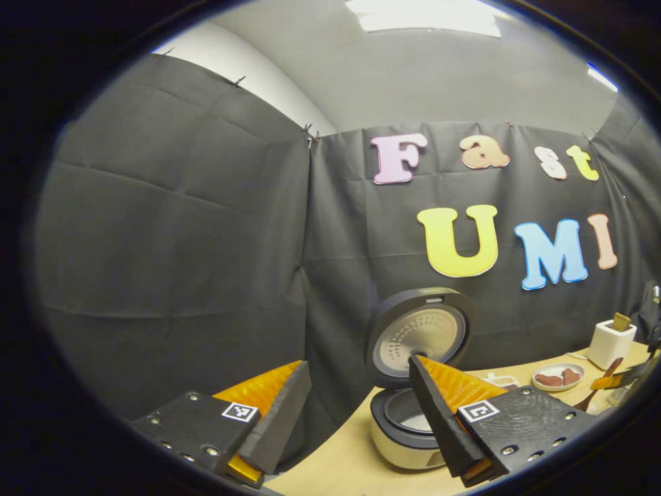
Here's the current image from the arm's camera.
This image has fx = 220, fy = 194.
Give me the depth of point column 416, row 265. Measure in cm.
Close to 83.1 centimeters.
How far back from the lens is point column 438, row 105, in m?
Maybe 1.808 meters.
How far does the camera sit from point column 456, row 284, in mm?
Roughly 750 millimeters.
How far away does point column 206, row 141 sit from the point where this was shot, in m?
About 0.622 meters from the camera.
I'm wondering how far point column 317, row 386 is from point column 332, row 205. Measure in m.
Estimated: 1.029 meters.
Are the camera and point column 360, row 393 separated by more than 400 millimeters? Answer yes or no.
yes
